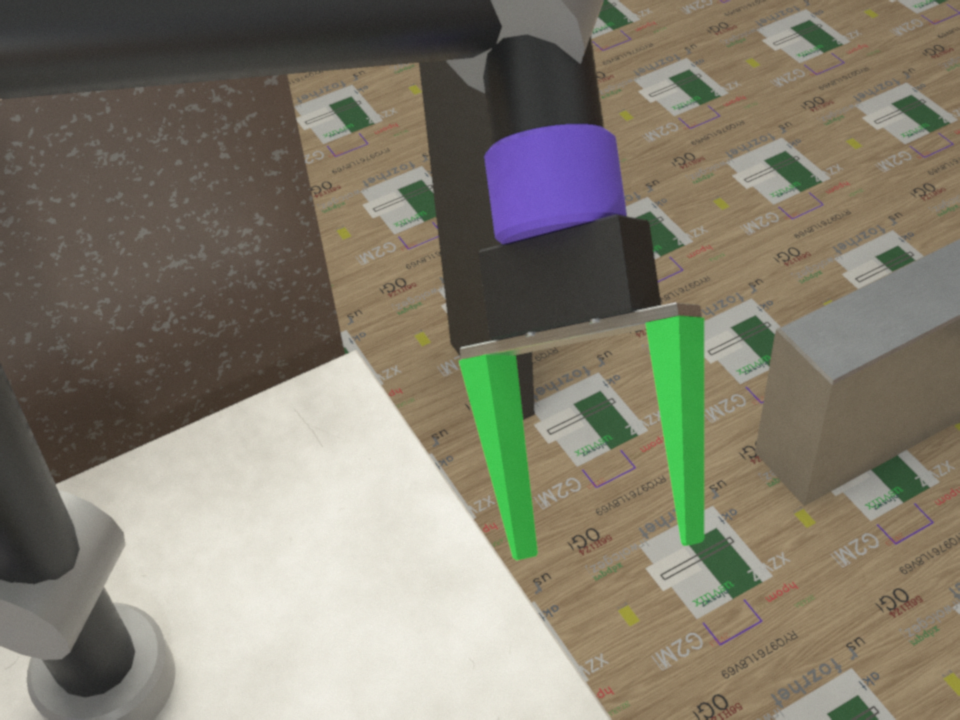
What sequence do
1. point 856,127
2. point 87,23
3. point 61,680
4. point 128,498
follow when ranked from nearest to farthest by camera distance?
point 87,23 → point 61,680 → point 128,498 → point 856,127

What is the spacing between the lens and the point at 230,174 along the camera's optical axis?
93.1cm

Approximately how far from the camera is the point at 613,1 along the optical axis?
2.881 m

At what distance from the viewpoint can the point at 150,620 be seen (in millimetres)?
830

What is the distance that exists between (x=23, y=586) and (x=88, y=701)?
0.440ft

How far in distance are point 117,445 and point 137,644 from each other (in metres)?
0.274

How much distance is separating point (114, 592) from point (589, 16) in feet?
1.777

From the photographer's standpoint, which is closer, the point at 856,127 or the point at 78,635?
the point at 78,635

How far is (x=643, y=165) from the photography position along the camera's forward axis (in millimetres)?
2502

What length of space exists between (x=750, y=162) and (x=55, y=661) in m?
1.980

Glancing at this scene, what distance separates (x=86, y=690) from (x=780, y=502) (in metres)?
1.370

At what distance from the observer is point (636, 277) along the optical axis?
1.798 feet

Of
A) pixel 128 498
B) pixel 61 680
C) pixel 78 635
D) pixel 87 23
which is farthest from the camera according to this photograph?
pixel 128 498

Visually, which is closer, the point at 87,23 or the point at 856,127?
the point at 87,23

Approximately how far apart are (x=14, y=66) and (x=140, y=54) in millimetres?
47

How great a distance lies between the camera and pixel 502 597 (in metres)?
0.864

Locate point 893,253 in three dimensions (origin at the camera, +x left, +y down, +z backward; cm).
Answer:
(-74.8, -19.3, -230.2)

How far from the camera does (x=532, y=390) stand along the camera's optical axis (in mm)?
2050

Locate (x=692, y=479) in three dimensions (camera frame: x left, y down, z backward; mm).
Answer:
(-90, 50, -537)

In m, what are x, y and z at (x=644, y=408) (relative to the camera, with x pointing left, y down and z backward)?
(-0.271, 0.080, -2.099)

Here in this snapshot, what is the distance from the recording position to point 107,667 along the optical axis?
782mm

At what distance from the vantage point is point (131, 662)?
2.643 ft

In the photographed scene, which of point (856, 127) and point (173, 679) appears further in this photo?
point (856, 127)
